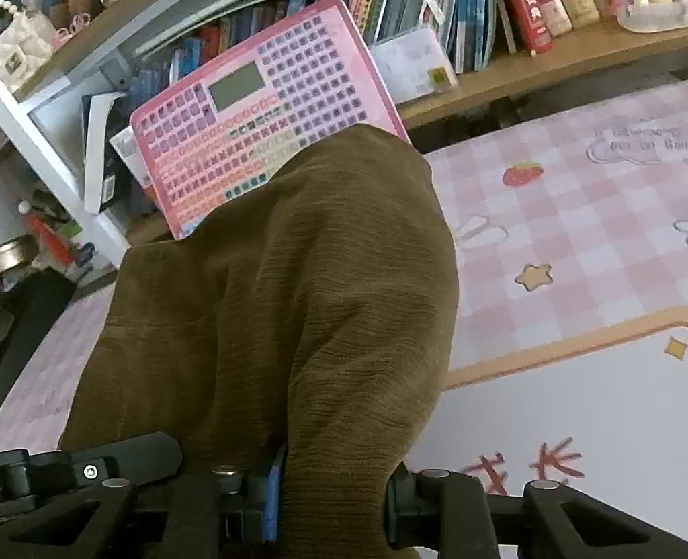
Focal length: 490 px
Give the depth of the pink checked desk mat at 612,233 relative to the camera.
approx. 30.4 centimeters
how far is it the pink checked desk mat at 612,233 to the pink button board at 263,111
approx. 39.9 centimeters
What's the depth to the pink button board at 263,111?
approx. 54.9 centimeters
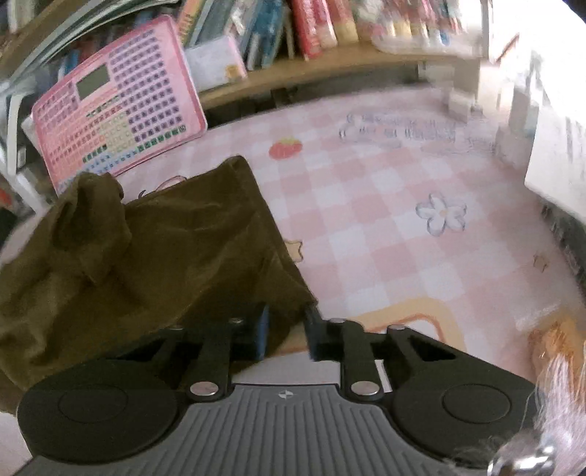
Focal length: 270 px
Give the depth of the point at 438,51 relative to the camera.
approx. 30.2 centimeters
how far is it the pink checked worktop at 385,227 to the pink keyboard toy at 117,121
approx. 39.4 centimeters
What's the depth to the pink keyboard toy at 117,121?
approx. 32.9 centimeters
